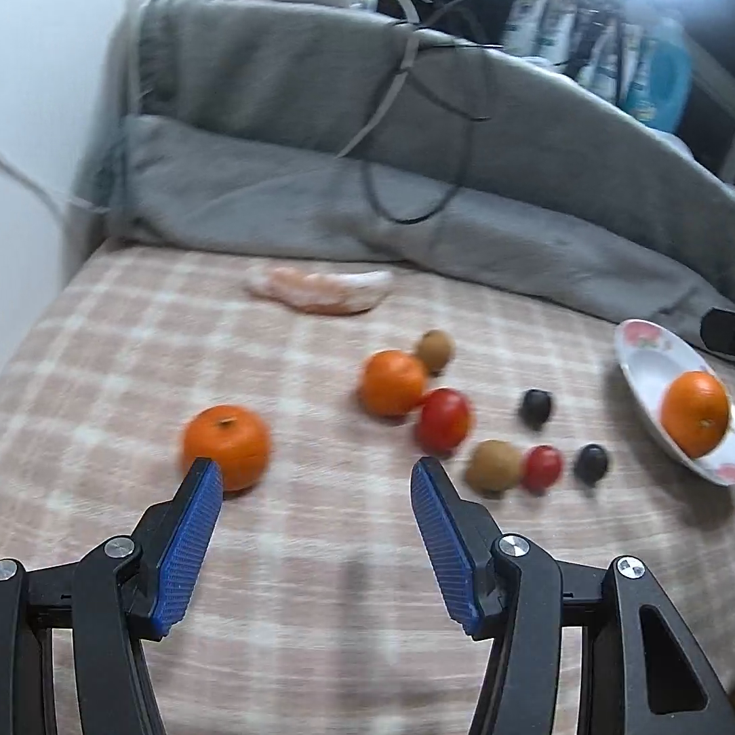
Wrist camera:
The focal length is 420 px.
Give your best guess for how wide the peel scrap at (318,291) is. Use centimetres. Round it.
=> 3 centimetres
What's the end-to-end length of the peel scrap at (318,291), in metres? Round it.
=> 0.10 metres
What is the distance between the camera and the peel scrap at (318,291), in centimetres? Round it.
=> 27 centimetres
